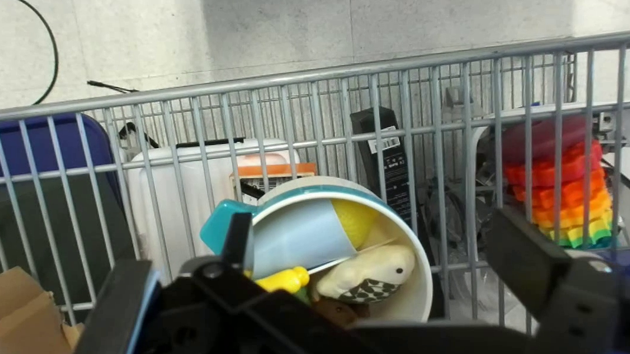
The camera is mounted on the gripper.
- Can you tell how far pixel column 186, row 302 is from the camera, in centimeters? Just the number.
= 11.1
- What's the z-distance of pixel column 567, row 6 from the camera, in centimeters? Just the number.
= 98.4
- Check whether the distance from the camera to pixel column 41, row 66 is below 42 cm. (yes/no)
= No
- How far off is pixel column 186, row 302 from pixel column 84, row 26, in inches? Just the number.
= 41.6
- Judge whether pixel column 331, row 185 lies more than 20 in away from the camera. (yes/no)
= No
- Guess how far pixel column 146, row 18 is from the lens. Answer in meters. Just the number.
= 0.966
